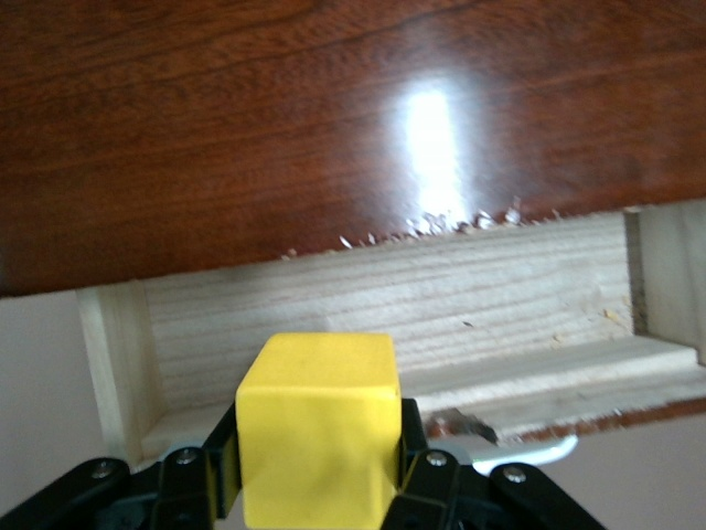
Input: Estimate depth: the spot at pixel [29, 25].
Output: 155 mm.
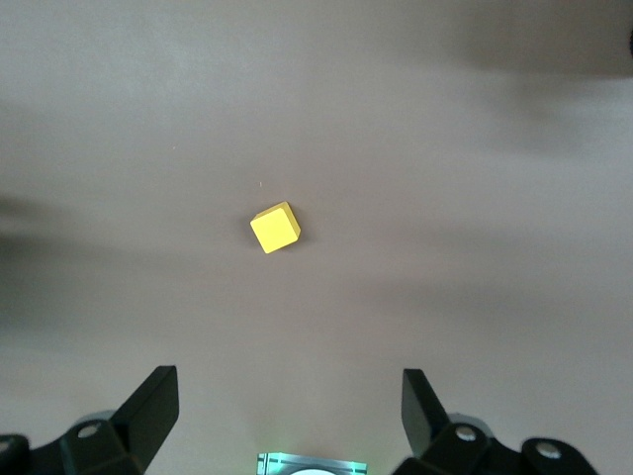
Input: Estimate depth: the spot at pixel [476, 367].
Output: 613 mm.
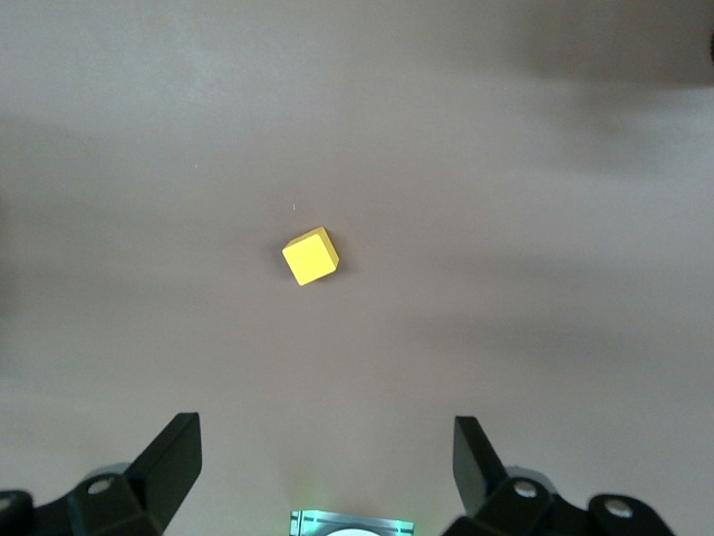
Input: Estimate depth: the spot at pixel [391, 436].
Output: 632 mm.
